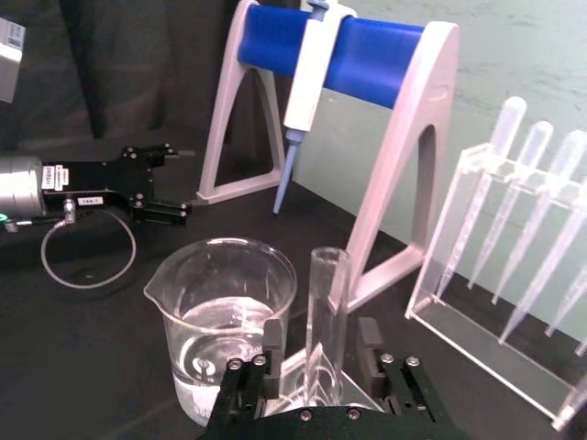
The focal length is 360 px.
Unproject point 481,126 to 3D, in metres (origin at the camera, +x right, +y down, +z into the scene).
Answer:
(0.347, -0.174, 0.659)

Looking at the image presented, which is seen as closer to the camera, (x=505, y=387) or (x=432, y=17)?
(x=505, y=387)

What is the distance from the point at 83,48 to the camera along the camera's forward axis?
25.34 inches

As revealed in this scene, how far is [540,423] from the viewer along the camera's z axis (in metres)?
0.295

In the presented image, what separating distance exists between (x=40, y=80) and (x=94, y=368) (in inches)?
21.94

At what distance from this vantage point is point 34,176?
320mm

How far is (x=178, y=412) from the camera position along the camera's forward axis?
0.928 ft

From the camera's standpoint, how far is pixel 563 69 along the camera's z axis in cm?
55.0

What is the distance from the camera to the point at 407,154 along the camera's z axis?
318mm

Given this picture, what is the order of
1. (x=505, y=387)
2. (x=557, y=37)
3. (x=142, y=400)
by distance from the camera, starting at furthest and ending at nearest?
1. (x=557, y=37)
2. (x=505, y=387)
3. (x=142, y=400)

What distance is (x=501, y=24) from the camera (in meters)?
0.589

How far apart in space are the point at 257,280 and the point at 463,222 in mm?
192

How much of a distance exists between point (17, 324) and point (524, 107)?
1.563 ft

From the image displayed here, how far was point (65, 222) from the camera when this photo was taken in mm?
324

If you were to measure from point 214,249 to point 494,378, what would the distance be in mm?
278

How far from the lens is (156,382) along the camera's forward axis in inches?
11.92

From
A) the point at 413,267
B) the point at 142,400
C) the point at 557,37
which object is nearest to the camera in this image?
the point at 142,400

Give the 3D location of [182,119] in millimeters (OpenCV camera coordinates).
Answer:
(-253, -231, 821)

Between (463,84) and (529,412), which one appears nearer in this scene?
(529,412)

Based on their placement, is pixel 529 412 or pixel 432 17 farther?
pixel 432 17

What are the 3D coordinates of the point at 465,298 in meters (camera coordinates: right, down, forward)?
(0.199, 0.090, 0.414)

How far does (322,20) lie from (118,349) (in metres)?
0.356

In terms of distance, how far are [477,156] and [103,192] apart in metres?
0.337
